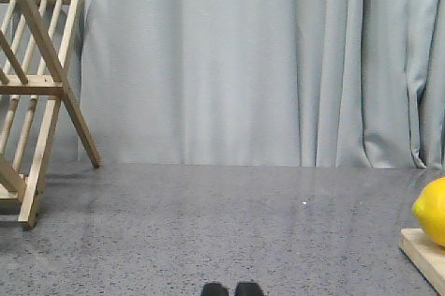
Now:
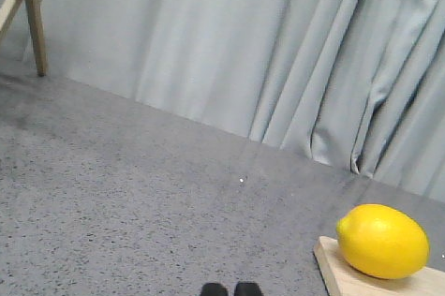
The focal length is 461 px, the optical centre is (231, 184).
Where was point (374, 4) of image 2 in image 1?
[381, 0]
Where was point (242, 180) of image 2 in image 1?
[305, 202]
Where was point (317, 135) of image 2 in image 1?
[369, 142]
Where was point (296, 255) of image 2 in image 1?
[381, 254]
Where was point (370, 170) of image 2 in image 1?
[437, 161]
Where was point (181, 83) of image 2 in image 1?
[222, 135]
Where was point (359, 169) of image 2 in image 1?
[424, 162]
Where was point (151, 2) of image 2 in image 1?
[174, 71]
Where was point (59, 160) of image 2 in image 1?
[127, 229]
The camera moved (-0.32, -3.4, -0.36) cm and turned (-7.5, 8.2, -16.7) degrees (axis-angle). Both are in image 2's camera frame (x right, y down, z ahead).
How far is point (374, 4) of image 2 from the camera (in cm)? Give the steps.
Same point in image 1: (381, 0)
Lens distortion: small
With the camera's turn undone = (381, 0) rotated by (7.5, -8.2, 16.7) degrees = (373, -20)
Disparity in y = -20 − 4 = -24 px
Pixels from centre = -20 − 184 = -204 px
Depth = (focal length × move down − pixels from centre × move ahead) / disparity = (461 × (-3.4) − (-204) × (-0.36)) / (-24) = (-1567.4 − 73.44) / (-24) = -1640.84 / (-24) = 68.4 cm
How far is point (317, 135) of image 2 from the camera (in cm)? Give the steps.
Same point in image 1: (369, 142)
Lens distortion: small
With the camera's turn undone = (369, 142) rotated by (7.5, -8.2, 16.7) degrees = (317, 115)
Disparity in y = 115 − 135 = -20 px
Pixels from centre = 115 − 184 = -69 px
Depth = (focal length × move down − pixels from centre × move ahead) / disparity = (461 × (-3.4) − (-69) × (-0.36)) / (-20) = (-1567.4 − 24.84) / (-20) = -1592.24 / (-20) = 79.6 cm
